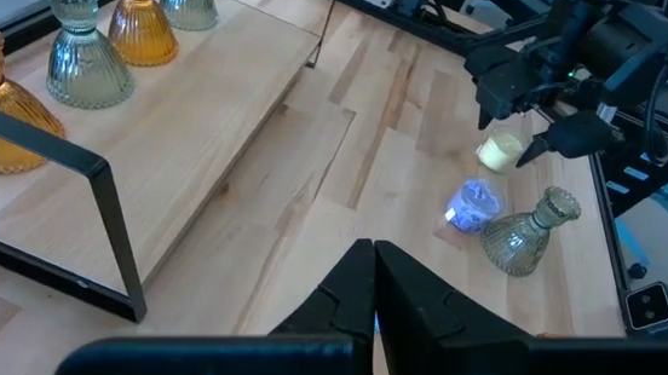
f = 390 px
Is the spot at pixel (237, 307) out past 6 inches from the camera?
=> Yes
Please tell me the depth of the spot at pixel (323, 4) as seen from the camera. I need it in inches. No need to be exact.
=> 27 inches
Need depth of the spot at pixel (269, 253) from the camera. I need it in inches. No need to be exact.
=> 14 inches
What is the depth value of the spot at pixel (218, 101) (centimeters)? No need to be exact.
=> 40 centimeters
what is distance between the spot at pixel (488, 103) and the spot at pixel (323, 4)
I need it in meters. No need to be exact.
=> 0.39 meters
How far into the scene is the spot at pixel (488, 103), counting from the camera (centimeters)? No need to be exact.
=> 44 centimeters
